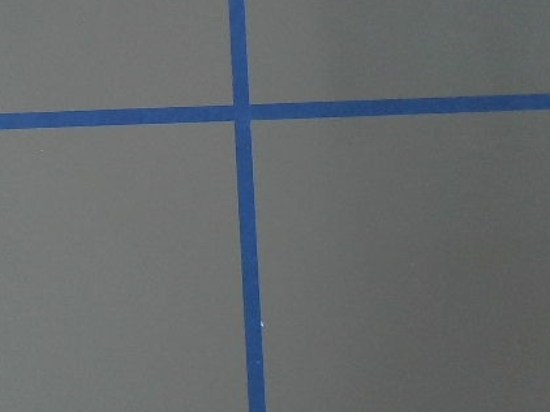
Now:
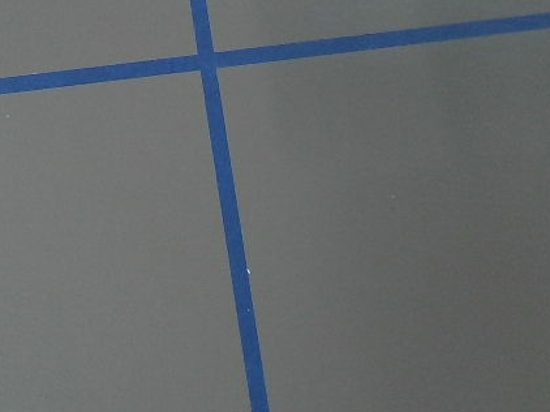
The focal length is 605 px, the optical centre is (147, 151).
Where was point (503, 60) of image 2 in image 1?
[543, 137]
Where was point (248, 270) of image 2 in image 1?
[261, 323]
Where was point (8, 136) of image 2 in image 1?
[40, 170]
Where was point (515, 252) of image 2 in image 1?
[530, 330]
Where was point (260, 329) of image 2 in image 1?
[267, 380]
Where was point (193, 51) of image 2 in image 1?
[229, 101]
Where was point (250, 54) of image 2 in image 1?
[286, 108]
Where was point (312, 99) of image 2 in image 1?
[342, 160]
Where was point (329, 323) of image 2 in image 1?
[335, 382]
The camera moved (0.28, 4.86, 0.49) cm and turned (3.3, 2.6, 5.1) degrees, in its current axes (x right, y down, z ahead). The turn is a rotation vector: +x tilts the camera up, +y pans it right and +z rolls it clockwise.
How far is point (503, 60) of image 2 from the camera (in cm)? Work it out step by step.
Same point in image 1: (543, 137)
Lens distortion: small
With the camera's turn undone = (543, 137) rotated by (-3.3, -2.6, -5.1) degrees = (503, 139)
Parallax in y = 139 - 60 = 79 px
Pixels from centre = 139 - 151 = -12 px
Depth = (focal length * move down - pixels from centre * move ahead) / parallax = (605 * 4.86 - (-12) * 0.49) / 79 = (2940.3 - (-5.88)) / 79 = 2946.18 / 79 = 37.3 cm
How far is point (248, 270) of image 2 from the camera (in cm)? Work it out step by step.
Same point in image 1: (261, 323)
Lens distortion: small
With the camera's turn undone = (261, 323) rotated by (-3.3, -2.6, -5.1) degrees = (251, 350)
Parallax in y = 350 - 270 = 80 px
Pixels from centre = 350 - 151 = 199 px
Depth = (focal length * move down - pixels from centre * move ahead) / parallax = (605 * 4.86 - 199 * 0.49) / 80 = (2940.3 - 97.51) / 80 = 2842.79 / 80 = 35.5 cm
